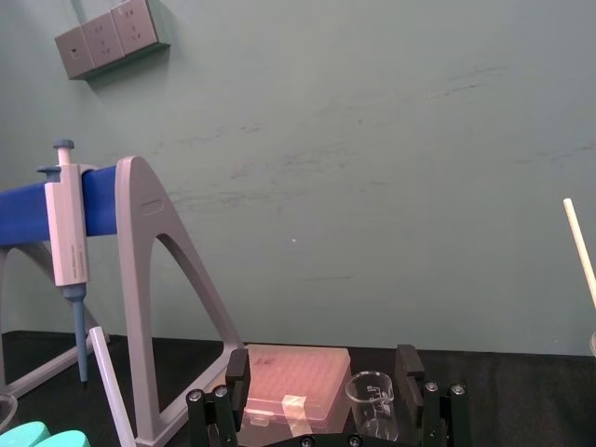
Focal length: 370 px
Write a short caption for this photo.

Robot gripper at a lab bench

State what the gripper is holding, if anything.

Nothing, its jaws are open

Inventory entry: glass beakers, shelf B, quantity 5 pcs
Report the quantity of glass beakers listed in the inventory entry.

The entry lists 5 pcs of glass beakers.

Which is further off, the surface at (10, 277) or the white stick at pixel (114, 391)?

The surface at (10, 277).

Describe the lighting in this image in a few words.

Fairly dim, even indoor light

